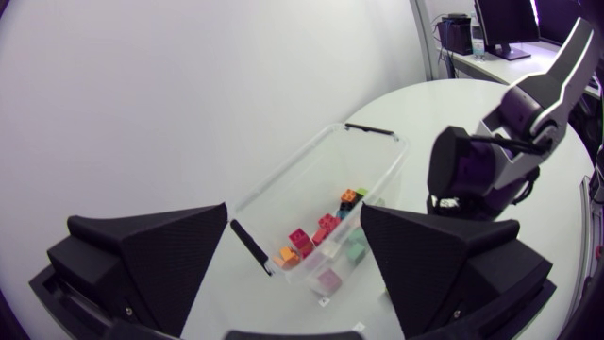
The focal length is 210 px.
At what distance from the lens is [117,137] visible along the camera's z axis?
38.1 centimetres

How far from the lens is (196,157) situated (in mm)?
522

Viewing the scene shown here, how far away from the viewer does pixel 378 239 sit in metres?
0.092

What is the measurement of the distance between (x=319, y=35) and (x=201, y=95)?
45.0 centimetres

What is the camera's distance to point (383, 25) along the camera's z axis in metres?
0.861

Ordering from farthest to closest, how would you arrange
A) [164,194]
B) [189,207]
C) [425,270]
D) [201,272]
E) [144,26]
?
1. [189,207]
2. [164,194]
3. [144,26]
4. [201,272]
5. [425,270]

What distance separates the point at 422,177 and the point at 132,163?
704 millimetres

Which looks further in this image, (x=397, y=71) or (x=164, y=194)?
(x=397, y=71)

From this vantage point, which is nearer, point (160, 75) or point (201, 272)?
point (201, 272)

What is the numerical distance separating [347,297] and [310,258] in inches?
6.93

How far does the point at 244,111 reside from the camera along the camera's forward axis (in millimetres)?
578

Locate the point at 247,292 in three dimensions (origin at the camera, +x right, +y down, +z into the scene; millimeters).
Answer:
(-96, 294, 380)

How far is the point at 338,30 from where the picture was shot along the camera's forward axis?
705 mm

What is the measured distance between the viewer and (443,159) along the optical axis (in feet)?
0.517

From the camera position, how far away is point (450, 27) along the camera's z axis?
0.858 m

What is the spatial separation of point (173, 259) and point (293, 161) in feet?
1.124

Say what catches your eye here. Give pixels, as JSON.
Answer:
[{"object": "clear container", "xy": [302, 175]}]

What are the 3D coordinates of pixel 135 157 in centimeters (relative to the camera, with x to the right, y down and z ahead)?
(-38.5, 0.8, 42.1)
